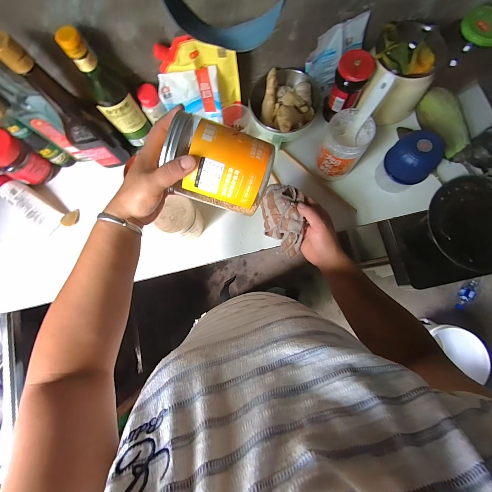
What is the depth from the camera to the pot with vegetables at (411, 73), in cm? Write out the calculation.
Edge pixels: (438, 27), (376, 124)
True size parallel to the image plane ≈ 23.7 cm
Apparent size = √((438 - 376)² + (124 - 27)²) = 115 px
Focal length ≈ 240 px
Distance = focal length · true size / apparent size = 240 · 23.7 / 115 = 49.5 cm
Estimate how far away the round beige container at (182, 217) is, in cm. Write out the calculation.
Edge pixels: (154, 219), (202, 232)
True size parallel to the image plane ≈ 10.2 cm
Apparent size = √((202 - 154)² + (232 - 219)²) = 50 px
Distance = focal length · true size / apparent size = 240 · 10.2 / 50 = 49.0 cm
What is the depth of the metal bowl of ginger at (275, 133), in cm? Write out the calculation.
Edge pixels: (279, 68), (279, 147)
True size parallel to the image plane ≈ 17.0 cm
Apparent size = 147 - 68 = 79 px
Distance = focal length · true size / apparent size = 240 · 17.0 / 79 = 51.6 cm
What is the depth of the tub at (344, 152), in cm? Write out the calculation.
Edge pixels: (357, 110), (323, 177)
True size parallel to the image plane ≈ 15.5 cm
Apparent size = √((357 - 323)² + (177 - 110)²) = 75 px
Distance = focal length · true size / apparent size = 240 · 15.5 / 75 = 49.6 cm
